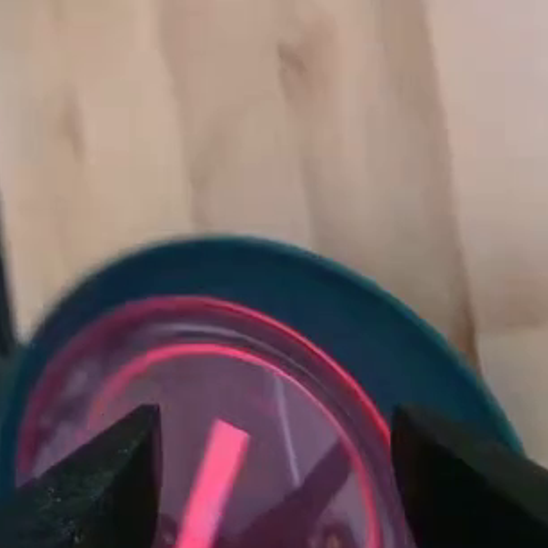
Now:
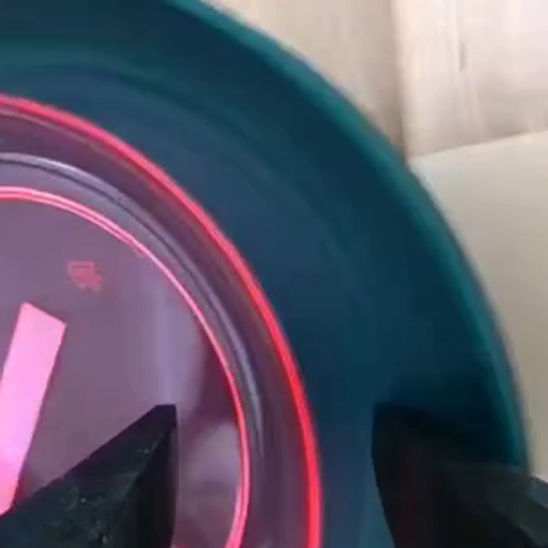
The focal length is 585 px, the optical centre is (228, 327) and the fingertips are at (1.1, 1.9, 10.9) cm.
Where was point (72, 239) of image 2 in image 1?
[246, 377]
